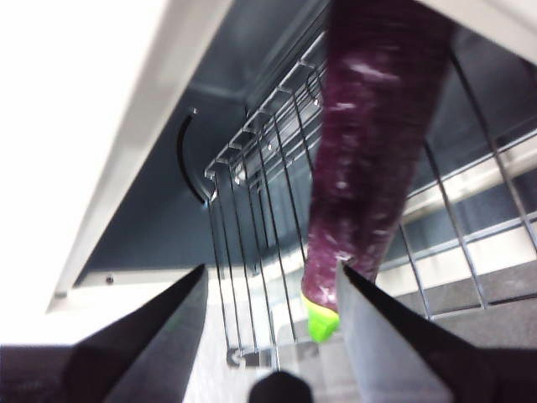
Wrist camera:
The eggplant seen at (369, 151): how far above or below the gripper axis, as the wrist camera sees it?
up 3.9 centimeters
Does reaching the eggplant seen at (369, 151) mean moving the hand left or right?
right
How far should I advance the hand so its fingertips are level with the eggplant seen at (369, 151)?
1.9 centimeters
